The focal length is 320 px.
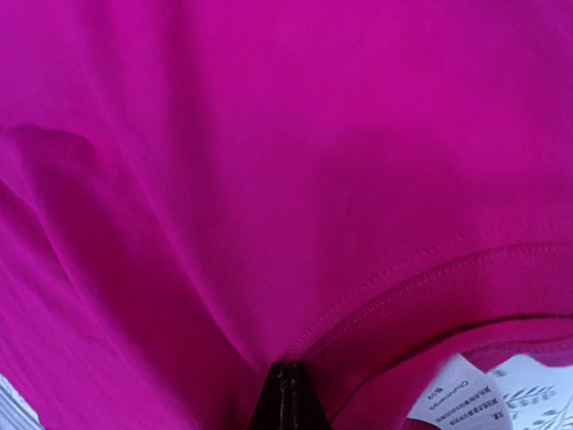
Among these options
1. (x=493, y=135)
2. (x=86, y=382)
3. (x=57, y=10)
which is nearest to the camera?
(x=493, y=135)

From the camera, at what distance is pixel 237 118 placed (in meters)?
0.081

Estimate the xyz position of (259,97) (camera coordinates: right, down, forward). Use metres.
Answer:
(-0.007, -0.031, 0.078)

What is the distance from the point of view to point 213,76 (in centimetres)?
8.1

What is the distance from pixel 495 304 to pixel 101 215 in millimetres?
127

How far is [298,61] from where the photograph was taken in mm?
73

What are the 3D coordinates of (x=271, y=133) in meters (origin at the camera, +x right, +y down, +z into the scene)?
(-0.004, -0.021, 0.079)

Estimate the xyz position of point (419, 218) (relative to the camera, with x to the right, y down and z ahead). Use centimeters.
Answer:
(3.2, 0.1, 7.2)

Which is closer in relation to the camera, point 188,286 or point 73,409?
point 188,286

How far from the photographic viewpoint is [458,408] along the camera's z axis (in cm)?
8.1

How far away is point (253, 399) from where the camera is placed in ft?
0.312

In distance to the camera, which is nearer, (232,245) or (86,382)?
(232,245)

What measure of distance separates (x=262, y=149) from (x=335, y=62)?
29 mm

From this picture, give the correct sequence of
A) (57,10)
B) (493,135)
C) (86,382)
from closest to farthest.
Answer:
(493,135) → (57,10) → (86,382)

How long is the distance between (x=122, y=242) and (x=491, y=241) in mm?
114

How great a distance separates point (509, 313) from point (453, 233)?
0.029 m

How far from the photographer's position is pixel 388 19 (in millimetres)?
63

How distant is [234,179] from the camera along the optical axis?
0.084 metres

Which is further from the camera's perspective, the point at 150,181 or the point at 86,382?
the point at 86,382

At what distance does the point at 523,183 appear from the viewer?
0.064 metres

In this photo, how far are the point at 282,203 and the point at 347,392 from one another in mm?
59

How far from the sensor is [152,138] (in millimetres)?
88

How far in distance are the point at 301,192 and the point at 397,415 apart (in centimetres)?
7.4
